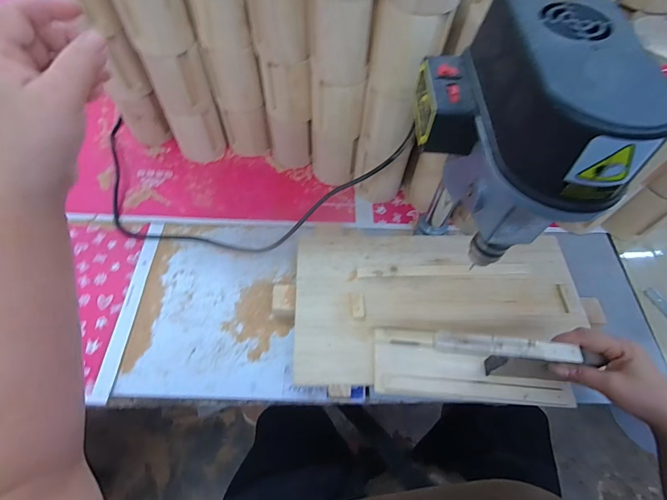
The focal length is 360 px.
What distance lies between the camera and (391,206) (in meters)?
0.600

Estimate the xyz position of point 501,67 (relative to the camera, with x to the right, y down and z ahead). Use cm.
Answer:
(12.0, -13.0, 25.6)

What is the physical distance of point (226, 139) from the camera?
63.7 cm

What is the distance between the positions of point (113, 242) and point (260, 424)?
1.204 feet

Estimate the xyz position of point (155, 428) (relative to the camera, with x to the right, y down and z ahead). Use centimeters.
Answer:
(-50.2, 50.4, 101.2)

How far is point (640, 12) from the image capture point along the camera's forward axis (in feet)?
1.208

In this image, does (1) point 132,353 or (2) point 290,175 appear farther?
(2) point 290,175

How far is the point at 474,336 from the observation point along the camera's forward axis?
1.207 ft

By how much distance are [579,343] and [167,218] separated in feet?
1.883

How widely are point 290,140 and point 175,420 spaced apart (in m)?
0.881

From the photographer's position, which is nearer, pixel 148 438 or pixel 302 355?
pixel 302 355

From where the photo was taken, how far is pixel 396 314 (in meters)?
0.470

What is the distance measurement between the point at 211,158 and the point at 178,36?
0.208m

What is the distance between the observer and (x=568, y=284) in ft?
1.629

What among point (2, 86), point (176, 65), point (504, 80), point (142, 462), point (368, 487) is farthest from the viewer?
point (142, 462)

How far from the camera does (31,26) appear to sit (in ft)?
0.721

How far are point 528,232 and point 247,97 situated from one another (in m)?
0.432

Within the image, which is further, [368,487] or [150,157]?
[150,157]

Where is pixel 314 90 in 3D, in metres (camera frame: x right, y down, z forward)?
(-0.025, -0.215, 0.483)

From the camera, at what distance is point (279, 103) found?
1.743 ft

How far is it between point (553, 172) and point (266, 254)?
408 mm

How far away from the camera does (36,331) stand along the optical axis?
0.217 metres

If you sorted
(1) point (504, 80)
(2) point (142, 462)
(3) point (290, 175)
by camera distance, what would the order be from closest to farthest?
(1) point (504, 80) < (3) point (290, 175) < (2) point (142, 462)
